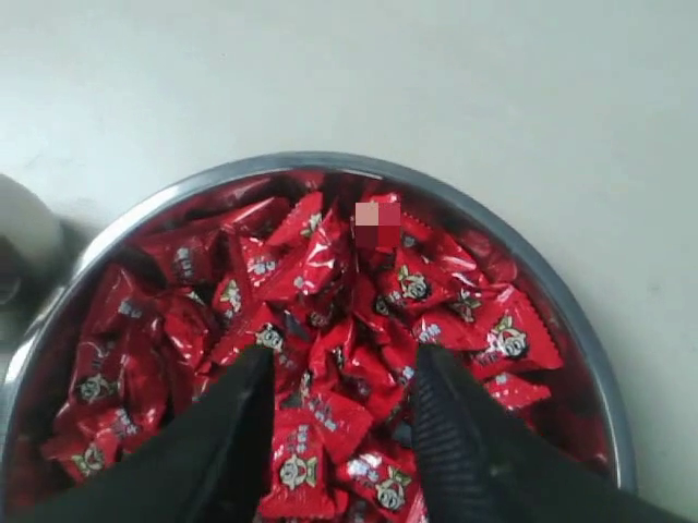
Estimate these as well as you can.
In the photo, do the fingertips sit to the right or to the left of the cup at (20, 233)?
right
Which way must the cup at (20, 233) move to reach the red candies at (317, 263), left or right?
right
